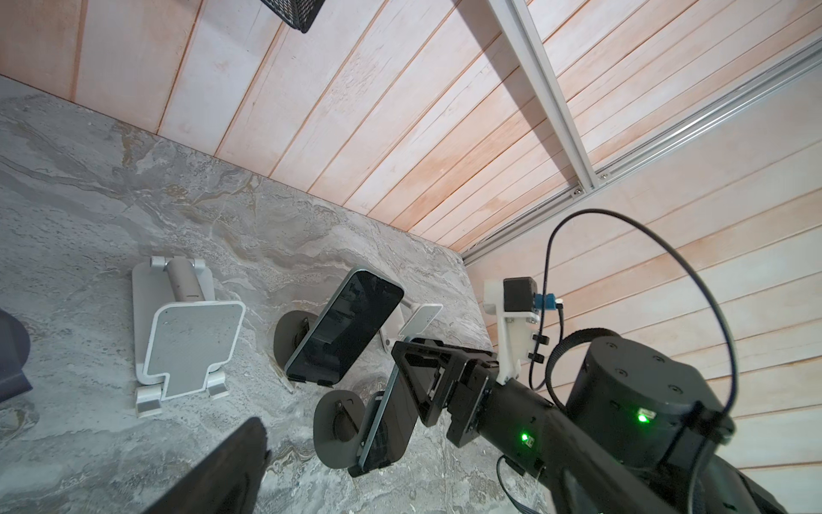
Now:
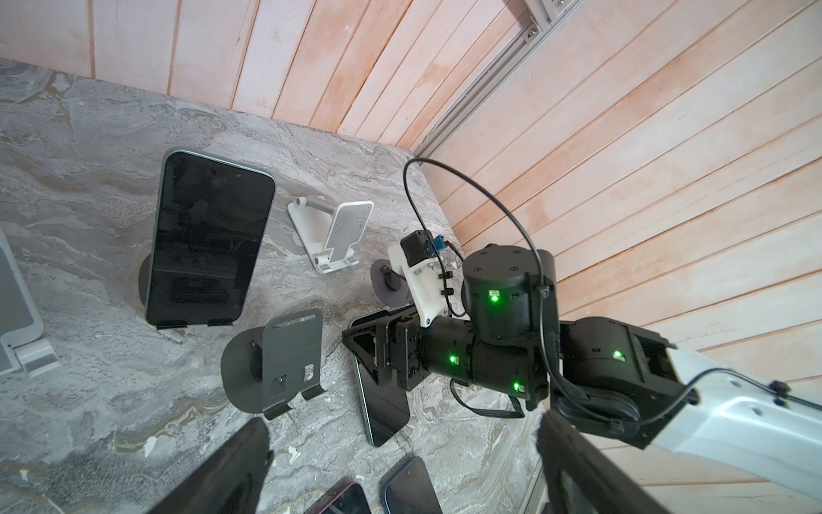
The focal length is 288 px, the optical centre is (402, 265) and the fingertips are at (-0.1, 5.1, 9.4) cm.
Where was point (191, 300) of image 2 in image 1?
[318, 363]
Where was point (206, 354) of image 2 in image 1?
[306, 407]
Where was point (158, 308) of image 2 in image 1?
[296, 364]
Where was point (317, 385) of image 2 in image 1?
[388, 460]
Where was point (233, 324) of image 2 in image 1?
[333, 387]
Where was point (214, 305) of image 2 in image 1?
[328, 370]
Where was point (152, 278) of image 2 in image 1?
[305, 342]
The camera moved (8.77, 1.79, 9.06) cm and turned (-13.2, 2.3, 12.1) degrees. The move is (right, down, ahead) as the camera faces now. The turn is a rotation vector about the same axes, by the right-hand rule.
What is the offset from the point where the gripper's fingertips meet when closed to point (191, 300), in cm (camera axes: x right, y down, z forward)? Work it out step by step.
Match in image 1: (318, 363)
Lens distortion: small
Without the rotation = (318, 363) rotated by (13.2, -2.3, -12.1) degrees = (325, 310)
Disparity in x = 325 − 191 = 134 px
Pixels from centre = 325 − 402 = -77 px
Depth = (focal length × move right − pixels from centre × move ahead) ÷ disparity = (288 × 8.77 − (-77) × 9.06) ÷ 134 = (2525.76 − (-697.62)) ÷ 134 = 3223.38 ÷ 134 = 24.1 cm
Right of the camera ≈ -17.6 cm
Down from the camera ≈ 2.7 cm
Offset = (right, down, depth) − fingertips = (-17.6, 2.7, 24.1) − (-0.1, 5.1, 9.4) = (-17.5, -2.4, 14.7) cm
Would closing now pinch that exact spot? no
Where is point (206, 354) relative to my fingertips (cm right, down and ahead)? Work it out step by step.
Match in image 1: (306, 407)
Lens distortion: small
Without the rotation = (306, 407) rotated by (13.2, -2.3, -12.1) degrees = (325, 350)
Disparity in x = 325 − 206 = 119 px
Pixels from centre = 325 − 402 = -77 px
Depth = (focal length × move right − pixels from centre × move ahead) ÷ disparity = (288 × 8.77 − (-77) × 9.06) ÷ 119 = (2525.76 − (-697.62)) ÷ 119 = 3223.38 ÷ 119 = 27.1 cm
Right of the camera ≈ -18.4 cm
Down from the camera ≈ 7.8 cm
Offset = (right, down, depth) − fingertips = (-18.4, 7.8, 27.1) − (-0.1, 5.1, 9.4) = (-18.3, 2.7, 17.7) cm
Would closing now pinch that exact spot? no
